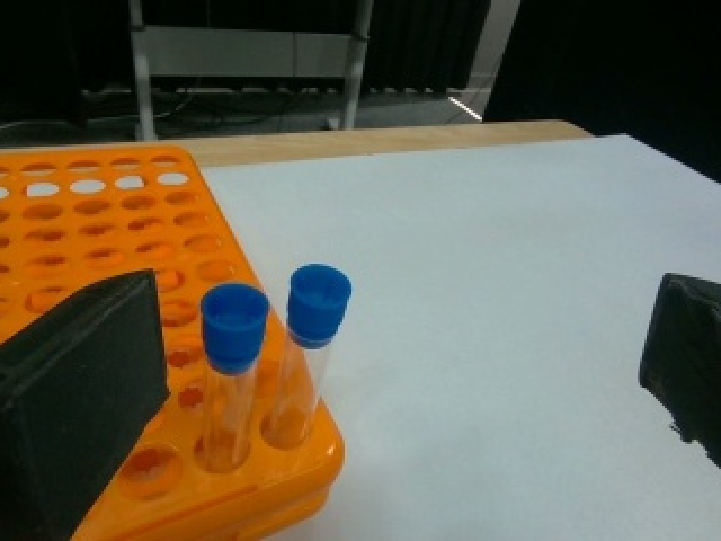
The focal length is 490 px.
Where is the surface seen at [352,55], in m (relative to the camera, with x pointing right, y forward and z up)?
(-0.028, 1.751, 0.774)

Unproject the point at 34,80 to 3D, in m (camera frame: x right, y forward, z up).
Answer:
(-0.973, 1.436, 0.570)

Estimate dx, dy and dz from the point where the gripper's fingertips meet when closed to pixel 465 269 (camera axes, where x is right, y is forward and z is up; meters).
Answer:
(0.065, 0.234, 0.007)

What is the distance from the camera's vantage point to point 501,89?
1564mm

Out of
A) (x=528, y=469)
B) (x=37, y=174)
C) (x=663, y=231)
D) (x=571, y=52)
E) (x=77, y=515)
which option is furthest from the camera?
(x=571, y=52)

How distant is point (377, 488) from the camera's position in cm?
20.8

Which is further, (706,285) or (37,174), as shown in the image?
(37,174)

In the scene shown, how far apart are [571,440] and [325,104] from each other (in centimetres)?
216.9

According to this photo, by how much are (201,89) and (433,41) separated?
115.3 cm

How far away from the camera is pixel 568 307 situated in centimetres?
33.3

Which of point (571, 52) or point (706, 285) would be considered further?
point (571, 52)

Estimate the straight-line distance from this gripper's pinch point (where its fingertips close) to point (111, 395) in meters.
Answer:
0.06

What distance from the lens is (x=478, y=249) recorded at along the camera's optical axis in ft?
1.22

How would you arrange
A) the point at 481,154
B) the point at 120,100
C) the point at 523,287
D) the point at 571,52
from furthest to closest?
the point at 120,100
the point at 571,52
the point at 481,154
the point at 523,287

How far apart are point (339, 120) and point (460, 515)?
200.0cm

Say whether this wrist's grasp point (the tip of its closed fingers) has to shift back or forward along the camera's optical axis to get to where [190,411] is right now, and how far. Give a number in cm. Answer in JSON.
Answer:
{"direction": "forward", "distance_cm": 5.7}

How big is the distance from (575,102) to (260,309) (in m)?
1.45

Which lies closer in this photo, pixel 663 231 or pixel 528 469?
pixel 528 469

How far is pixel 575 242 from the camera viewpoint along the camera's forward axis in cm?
40.6

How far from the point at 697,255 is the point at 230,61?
157.0cm

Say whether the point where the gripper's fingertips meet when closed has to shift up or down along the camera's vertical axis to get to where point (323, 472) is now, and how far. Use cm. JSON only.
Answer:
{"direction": "down", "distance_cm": 6.1}

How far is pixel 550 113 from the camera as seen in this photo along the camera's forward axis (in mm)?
1420

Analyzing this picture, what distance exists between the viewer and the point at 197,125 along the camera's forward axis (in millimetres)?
1839

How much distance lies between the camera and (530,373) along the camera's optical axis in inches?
10.95

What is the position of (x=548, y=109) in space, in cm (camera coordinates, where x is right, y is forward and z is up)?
(54.8, 142.4, 47.0)

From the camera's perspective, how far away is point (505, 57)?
151.1 cm

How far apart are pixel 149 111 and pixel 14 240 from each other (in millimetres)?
1526
